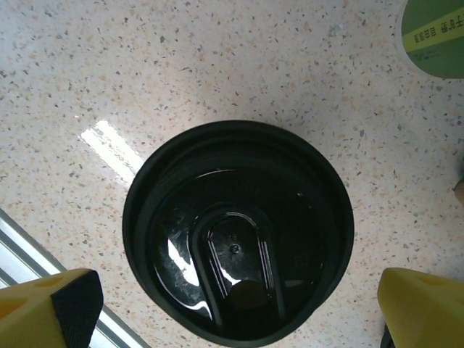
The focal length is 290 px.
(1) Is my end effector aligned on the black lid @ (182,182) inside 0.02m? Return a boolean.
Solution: False
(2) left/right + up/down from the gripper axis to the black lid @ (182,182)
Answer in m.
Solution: left: 0.018 / up: 0.029
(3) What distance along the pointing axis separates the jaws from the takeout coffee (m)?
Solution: 0.011
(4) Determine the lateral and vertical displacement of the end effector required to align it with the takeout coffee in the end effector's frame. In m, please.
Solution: right: 0.001 / up: 0.013
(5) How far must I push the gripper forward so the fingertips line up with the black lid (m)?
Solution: 0.014
